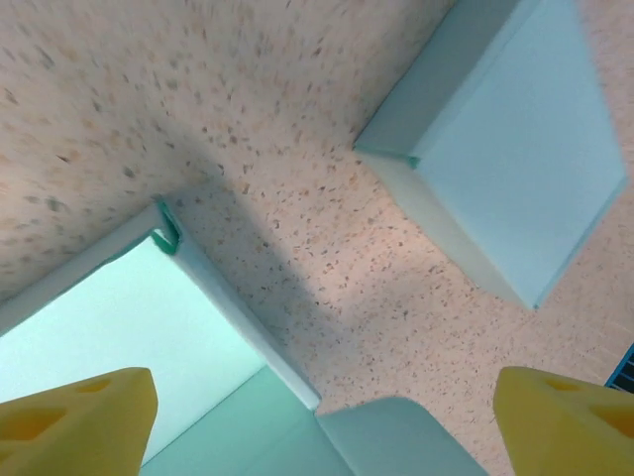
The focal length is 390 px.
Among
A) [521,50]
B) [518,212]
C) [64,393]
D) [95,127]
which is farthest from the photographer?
[518,212]

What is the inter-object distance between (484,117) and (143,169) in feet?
0.45

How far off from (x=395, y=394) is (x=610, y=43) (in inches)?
10.68

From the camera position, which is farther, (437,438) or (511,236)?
(511,236)

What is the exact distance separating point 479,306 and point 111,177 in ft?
0.81

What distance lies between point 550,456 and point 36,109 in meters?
0.16

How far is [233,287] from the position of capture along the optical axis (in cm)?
17.5

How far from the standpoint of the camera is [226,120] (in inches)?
5.91

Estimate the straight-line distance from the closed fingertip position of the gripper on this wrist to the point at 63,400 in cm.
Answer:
5.4

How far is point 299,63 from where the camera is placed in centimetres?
15.6

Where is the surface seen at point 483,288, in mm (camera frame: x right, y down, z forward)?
(110, 31, 257)

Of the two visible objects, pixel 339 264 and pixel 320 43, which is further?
pixel 339 264

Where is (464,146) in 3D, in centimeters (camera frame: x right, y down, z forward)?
(6.0, -4.0, 16.0)

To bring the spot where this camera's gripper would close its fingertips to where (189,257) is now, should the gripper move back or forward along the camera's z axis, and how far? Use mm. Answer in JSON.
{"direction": "forward", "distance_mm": 26}

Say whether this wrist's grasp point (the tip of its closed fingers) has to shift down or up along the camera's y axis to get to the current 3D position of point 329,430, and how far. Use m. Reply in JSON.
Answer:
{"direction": "down", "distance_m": 0.041}

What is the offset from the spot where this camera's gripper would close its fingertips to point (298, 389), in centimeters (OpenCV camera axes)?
(-0.9, 2.5, 6.5)

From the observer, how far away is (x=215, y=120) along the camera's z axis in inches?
5.83

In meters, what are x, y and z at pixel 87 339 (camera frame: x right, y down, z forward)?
(-0.091, 0.038, 0.151)

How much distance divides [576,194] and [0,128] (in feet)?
0.85

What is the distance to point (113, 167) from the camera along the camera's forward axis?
136mm

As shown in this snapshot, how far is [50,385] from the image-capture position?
0.490 feet

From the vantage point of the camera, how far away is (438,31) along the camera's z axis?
0.587ft

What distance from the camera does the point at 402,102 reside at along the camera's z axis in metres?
0.17

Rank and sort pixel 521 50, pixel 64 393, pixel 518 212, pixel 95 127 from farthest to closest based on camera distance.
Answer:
pixel 518 212 > pixel 521 50 > pixel 95 127 > pixel 64 393

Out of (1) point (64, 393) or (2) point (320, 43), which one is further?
(2) point (320, 43)

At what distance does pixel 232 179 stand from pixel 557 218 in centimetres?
17.5

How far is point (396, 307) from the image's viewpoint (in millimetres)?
235
